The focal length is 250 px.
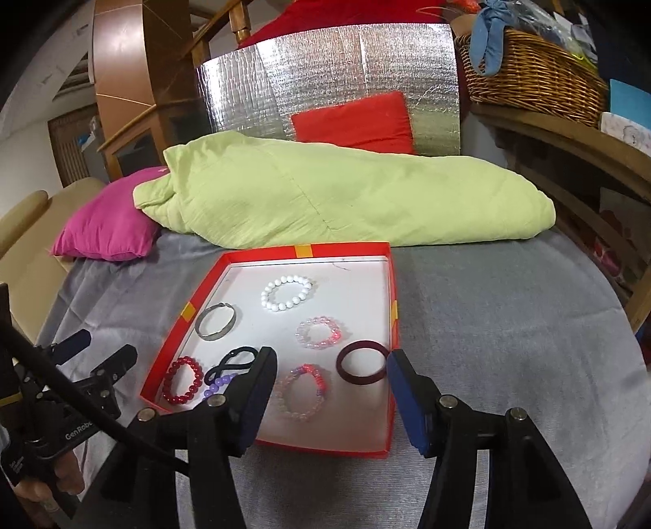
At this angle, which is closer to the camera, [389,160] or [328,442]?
[328,442]

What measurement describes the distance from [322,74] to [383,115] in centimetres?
28.1

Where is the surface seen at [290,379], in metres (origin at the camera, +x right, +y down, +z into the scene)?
(-0.038, 0.090, 0.228)

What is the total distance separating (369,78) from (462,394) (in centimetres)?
95.7

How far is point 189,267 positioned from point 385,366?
418 millimetres

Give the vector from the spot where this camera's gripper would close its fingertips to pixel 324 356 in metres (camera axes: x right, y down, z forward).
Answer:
(-0.006, 0.033, 0.115)

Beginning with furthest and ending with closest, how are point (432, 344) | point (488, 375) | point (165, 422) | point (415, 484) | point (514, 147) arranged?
point (514, 147) > point (432, 344) > point (488, 375) > point (415, 484) > point (165, 422)

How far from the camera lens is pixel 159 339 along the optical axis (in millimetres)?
301

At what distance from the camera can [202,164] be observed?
1.388ft

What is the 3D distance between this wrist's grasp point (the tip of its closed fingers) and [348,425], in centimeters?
10.0

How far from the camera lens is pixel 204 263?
17.42 inches

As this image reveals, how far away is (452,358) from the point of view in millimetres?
223

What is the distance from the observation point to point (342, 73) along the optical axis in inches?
25.64

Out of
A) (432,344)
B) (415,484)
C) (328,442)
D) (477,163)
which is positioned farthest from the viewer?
(477,163)

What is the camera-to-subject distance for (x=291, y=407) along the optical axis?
0.680 ft

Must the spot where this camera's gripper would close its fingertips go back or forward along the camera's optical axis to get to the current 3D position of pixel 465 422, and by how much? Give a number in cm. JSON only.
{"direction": "back", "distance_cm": 6.7}

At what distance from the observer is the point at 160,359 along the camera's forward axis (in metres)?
0.245

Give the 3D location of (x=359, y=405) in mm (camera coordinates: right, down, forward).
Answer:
(26, 103, 199)

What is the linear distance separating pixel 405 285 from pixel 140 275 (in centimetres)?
58.4

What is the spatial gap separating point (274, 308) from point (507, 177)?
16.84 inches

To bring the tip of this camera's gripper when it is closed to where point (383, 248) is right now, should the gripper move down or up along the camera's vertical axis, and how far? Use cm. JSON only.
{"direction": "up", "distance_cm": 9.0}

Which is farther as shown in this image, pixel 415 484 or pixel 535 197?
pixel 535 197

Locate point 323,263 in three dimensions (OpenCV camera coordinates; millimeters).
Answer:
(-9, -34, 363)

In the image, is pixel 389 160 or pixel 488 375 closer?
pixel 488 375

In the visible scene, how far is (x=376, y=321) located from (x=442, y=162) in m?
0.342

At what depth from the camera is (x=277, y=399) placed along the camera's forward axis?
0.215m

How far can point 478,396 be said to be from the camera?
186mm
